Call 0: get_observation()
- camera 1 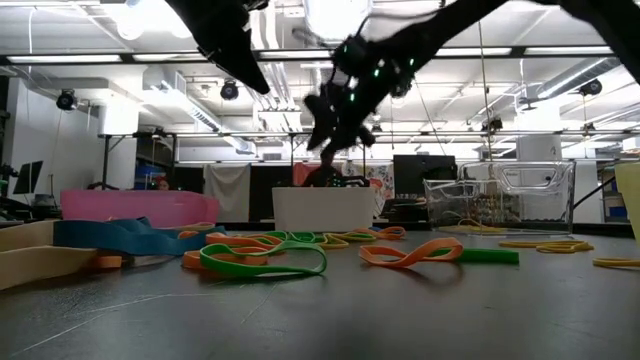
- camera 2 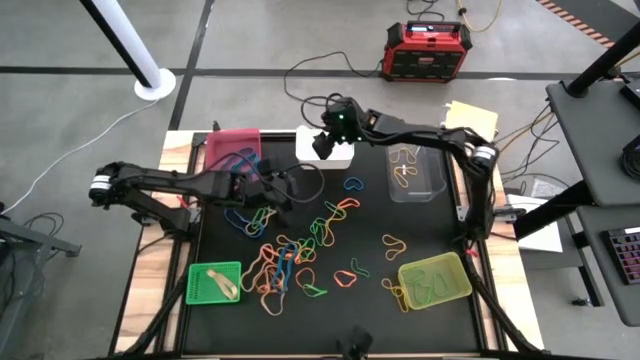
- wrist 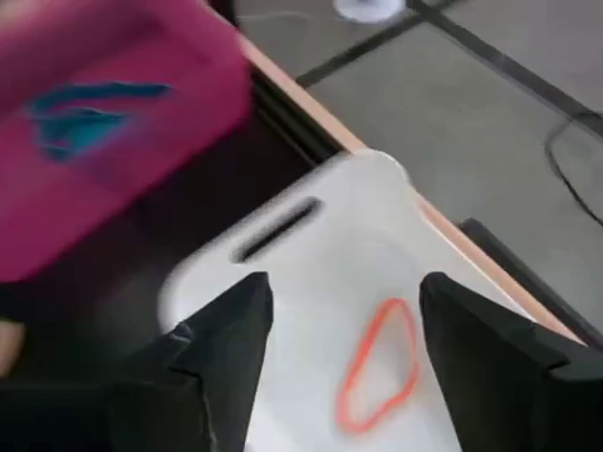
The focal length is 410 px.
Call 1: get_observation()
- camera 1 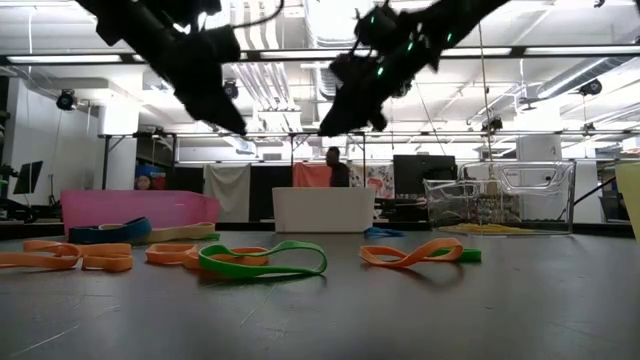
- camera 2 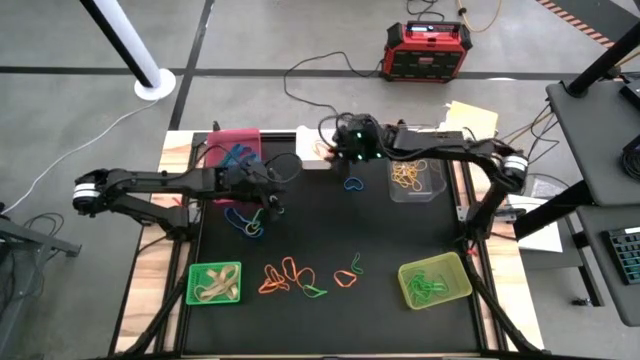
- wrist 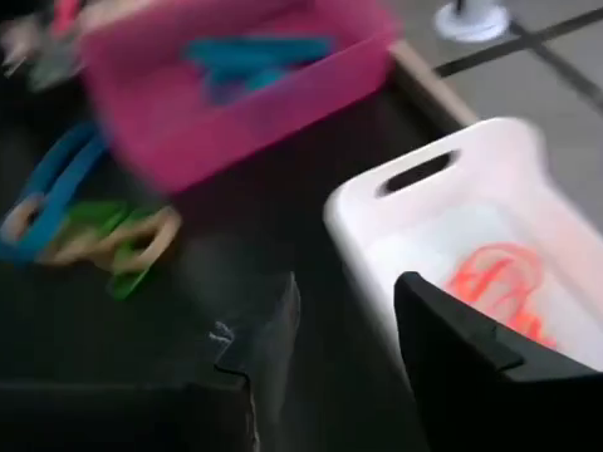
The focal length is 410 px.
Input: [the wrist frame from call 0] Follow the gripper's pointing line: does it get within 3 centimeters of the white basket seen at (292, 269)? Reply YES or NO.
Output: NO
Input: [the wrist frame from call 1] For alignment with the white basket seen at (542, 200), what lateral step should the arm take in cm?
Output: 13.3 centimeters to the right
